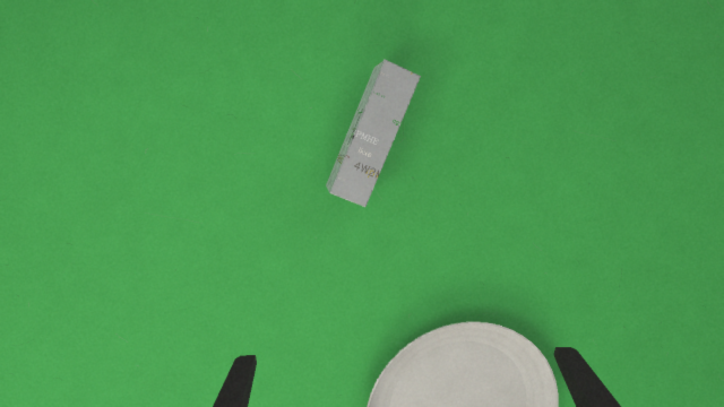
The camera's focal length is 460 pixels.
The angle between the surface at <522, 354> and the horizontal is 22 deg.
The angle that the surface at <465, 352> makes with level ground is 0 deg.
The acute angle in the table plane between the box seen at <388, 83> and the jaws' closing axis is 66 deg.
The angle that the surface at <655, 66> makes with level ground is 0 deg.
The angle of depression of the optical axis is 78 deg.
